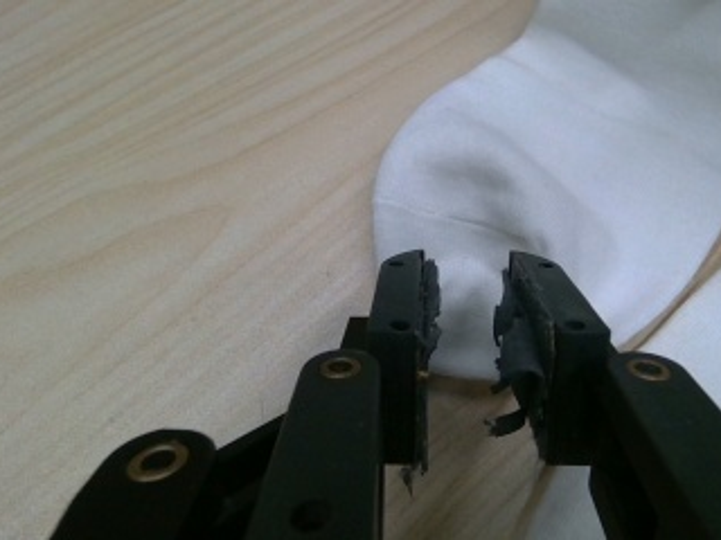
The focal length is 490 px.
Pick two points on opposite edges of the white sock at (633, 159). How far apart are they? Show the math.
Real size ≈ 8.4 cm
Edges: (508, 49), (717, 233)
Apparent size = sqrt((717 - 508)^2 + (233 - 49)^2) = 278 px
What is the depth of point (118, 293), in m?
0.117
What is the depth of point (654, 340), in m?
0.106
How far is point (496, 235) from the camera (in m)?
0.108
